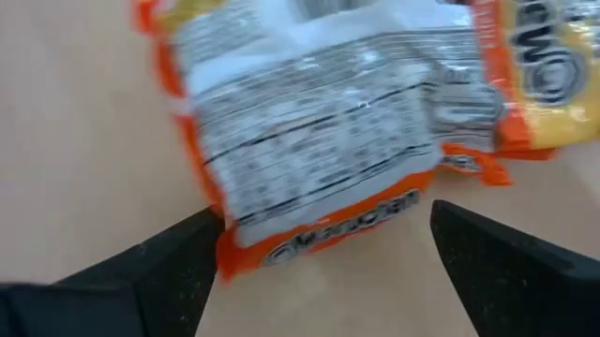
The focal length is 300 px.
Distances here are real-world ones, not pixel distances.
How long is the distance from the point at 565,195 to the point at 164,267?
0.19 metres

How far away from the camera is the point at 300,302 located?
128 millimetres

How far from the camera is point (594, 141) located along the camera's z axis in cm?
15.8

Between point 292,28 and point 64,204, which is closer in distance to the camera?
point 292,28

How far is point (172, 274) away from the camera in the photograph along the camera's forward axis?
0.07 m

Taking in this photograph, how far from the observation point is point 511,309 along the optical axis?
0.07m

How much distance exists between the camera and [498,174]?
12.3 centimetres

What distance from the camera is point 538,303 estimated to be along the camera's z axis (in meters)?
0.07

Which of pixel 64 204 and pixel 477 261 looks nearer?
pixel 477 261

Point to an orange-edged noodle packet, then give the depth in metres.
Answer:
[319,140], 0.093 metres

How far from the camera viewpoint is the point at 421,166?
0.10 meters

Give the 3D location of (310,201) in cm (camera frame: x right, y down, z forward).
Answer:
(0.4, 1.0, 9.2)

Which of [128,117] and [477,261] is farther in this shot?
[128,117]

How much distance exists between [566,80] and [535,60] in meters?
0.02

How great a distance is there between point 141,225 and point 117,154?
0.098 feet

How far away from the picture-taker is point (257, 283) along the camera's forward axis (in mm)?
126

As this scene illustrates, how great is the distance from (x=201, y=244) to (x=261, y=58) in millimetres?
57

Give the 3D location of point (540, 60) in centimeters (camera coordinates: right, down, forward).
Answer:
(9.6, -4.3, 11.9)
